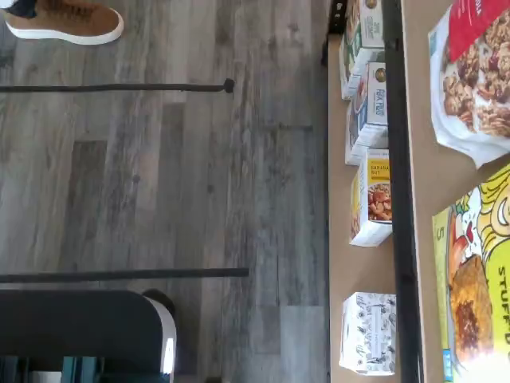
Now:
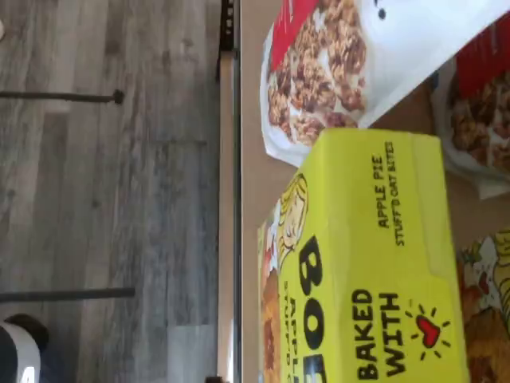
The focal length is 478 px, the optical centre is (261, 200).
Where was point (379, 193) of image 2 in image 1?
out of view
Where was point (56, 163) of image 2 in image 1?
[175, 151]
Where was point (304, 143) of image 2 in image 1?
[486, 132]
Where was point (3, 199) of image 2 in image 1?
[130, 184]
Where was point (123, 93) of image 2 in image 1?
[233, 82]
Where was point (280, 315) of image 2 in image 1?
[490, 299]
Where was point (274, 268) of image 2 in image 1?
[475, 254]
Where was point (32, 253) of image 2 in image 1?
[156, 233]
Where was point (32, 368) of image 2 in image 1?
[171, 339]
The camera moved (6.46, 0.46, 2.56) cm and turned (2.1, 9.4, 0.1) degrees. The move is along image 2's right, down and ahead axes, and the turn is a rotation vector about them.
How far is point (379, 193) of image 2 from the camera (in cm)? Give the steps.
Same point in image 1: out of view, so can't triangulate
Depth ≈ 17.7 cm
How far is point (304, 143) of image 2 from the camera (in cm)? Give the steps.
Same point in image 1: (486, 132)
Lens distortion: small
Without the rotation = (486, 132) rotated by (-2.1, -9.4, -0.1) degrees = (395, 153)
Disparity in x = 395 - 304 = 91 px
Pixels from centre = 395 - 261 = 134 px
Depth = (focal length × move right - pixels from centre × move ahead) / disparity = (478 × 6.46 - 134 × 2.56) / 91 = (3087.88 - 343.04) / 91 = 2744.84 / 91 = 30.2 cm
